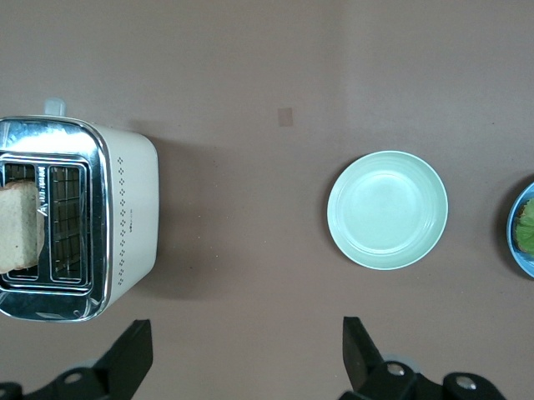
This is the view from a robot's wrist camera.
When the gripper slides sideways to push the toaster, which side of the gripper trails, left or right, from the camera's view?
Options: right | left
right
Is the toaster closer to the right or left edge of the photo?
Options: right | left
left
